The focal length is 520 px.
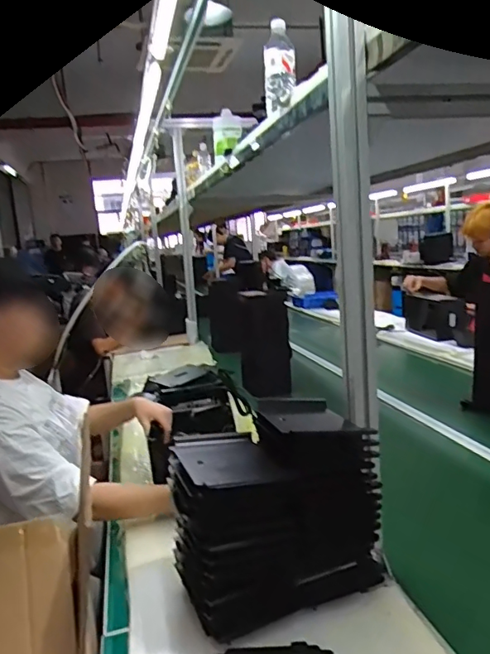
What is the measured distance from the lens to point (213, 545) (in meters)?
0.66

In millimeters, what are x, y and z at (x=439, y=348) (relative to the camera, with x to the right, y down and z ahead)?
(823, 89, 2206)

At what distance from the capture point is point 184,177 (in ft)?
8.58

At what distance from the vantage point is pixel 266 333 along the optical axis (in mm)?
1862

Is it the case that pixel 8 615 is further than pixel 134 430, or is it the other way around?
pixel 134 430

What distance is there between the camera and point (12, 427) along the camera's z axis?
41.14 inches

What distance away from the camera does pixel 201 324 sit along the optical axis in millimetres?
2753

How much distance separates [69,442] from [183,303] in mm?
1529

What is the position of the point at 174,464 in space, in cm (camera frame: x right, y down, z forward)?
(-10.6, 20.4, 77.9)

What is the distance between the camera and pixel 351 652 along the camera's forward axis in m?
0.66

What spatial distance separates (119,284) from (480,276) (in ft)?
6.19

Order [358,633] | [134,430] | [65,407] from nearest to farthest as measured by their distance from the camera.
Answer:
[358,633] → [65,407] → [134,430]

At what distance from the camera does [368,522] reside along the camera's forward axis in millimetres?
749

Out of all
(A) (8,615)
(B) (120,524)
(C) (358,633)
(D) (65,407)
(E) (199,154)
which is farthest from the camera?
(E) (199,154)

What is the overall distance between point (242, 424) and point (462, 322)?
1425mm

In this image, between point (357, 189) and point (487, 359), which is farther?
point (487, 359)

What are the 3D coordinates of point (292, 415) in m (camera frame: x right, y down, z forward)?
(0.075, 0.138, 0.819)

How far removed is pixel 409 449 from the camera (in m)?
1.10

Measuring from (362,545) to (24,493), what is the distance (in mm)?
637

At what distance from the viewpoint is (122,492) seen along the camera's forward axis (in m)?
1.05

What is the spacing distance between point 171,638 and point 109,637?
0.353ft

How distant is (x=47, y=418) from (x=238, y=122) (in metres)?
1.54

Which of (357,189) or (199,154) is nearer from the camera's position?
(357,189)
